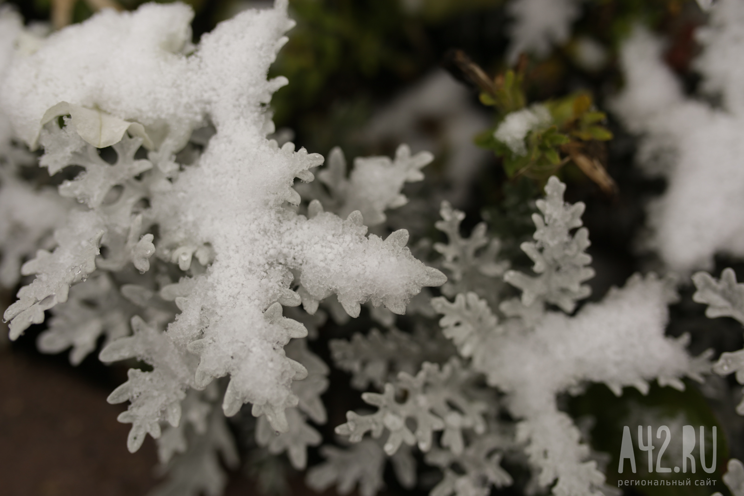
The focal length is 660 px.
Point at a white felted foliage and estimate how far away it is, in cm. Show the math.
Location: (423, 407)
Opposite edges: (335, 430), (481, 401)
Apparent span = √((481 − 335)² + (430 − 401)²) = 149 px
Physical span ≈ 4.6 cm
Depth = focal length × physical span / apparent span = 660 × 4.6 / 149 = 20.4 cm
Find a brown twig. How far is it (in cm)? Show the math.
Location: (471, 70)
Opposite edges: (448, 51), (495, 93)
Apparent span = √((495 − 448)² + (93 − 51)²) = 63 px
Physical span ≈ 2.0 cm
Depth = focal length × physical span / apparent span = 660 × 2.0 / 63 = 21.0 cm
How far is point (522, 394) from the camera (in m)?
0.205
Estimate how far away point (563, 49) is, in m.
0.276
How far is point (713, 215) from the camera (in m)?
0.226
